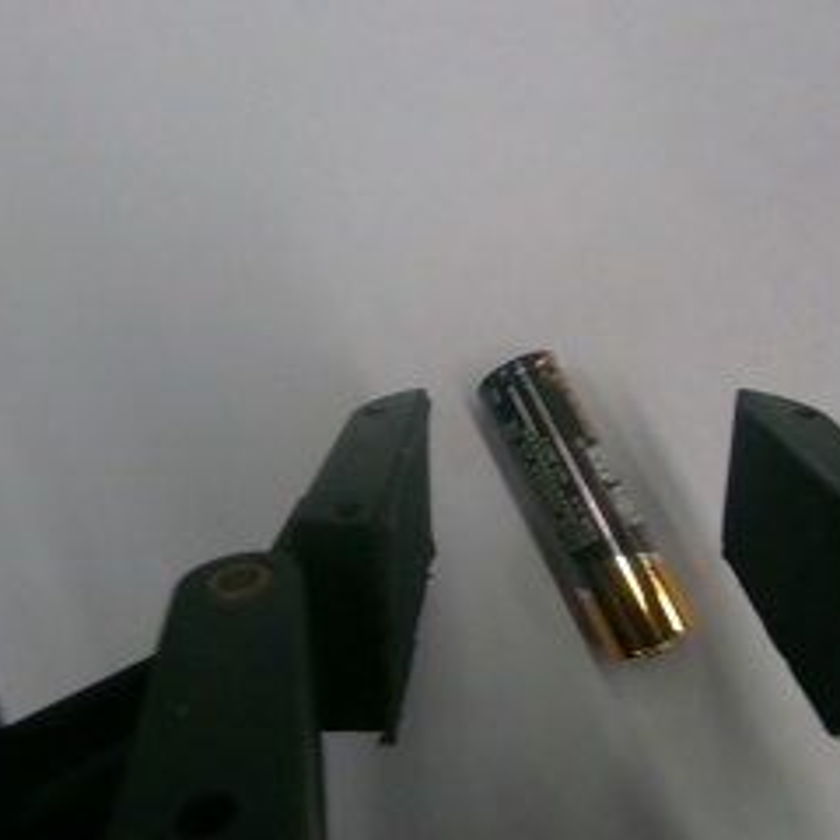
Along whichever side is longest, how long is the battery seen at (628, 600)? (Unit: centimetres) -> The length of the battery seen at (628, 600) is about 5.2 cm.
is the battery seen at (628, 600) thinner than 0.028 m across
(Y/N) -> Y
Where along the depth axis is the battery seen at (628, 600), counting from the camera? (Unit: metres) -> Seen from the camera, the battery seen at (628, 600) lies at a depth of 0.117 m.
